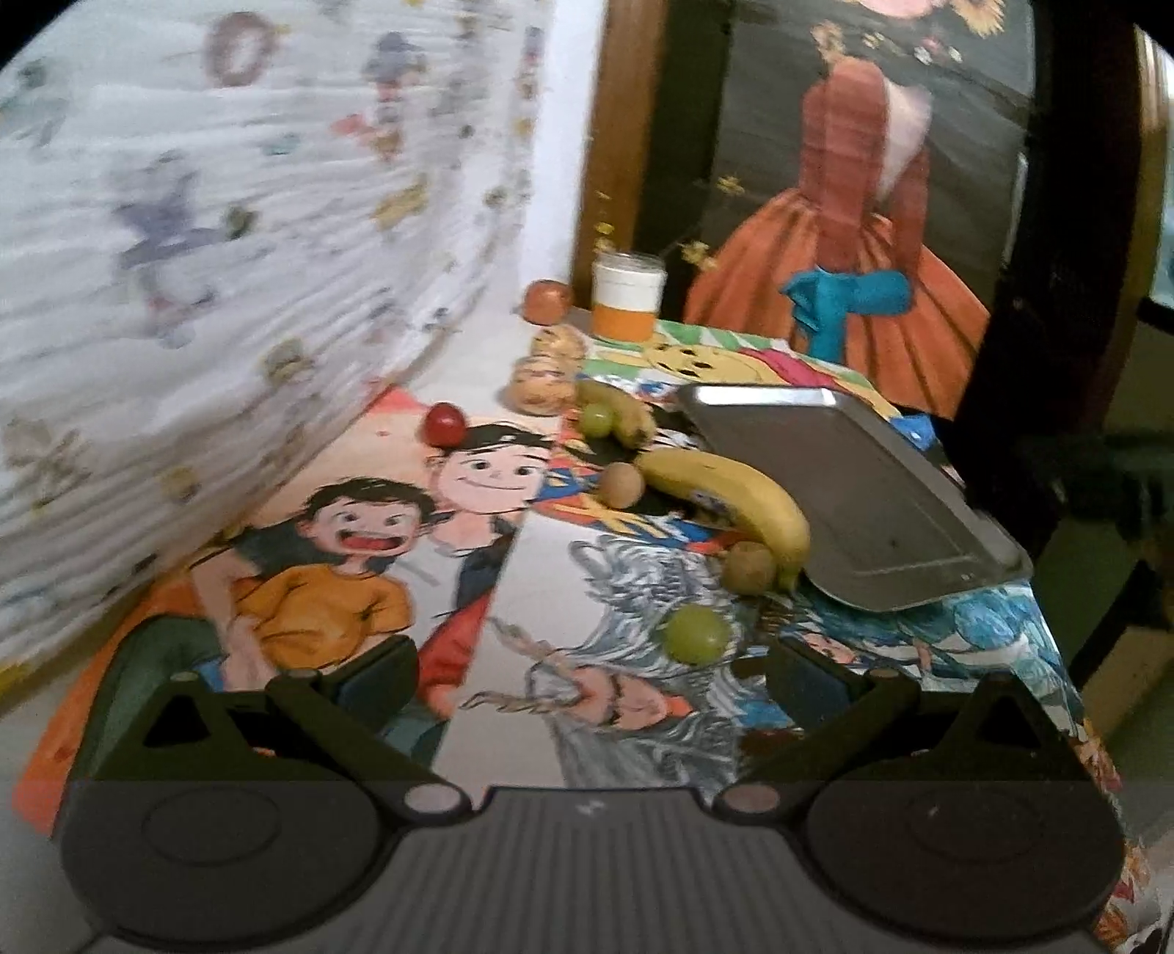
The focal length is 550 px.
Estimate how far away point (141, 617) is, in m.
0.17
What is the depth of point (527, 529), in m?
0.28
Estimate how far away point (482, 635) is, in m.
0.22
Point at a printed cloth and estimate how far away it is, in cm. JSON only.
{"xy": [221, 257], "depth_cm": 16.2}
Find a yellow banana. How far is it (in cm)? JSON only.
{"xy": [727, 500], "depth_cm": 29.2}
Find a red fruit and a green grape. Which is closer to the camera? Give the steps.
Red fruit: pixel (445, 424), depth: about 35.1 cm
Green grape: pixel (694, 635), depth: about 21.8 cm
Compare the depths: 21.8 < 35.1
Closer: green grape
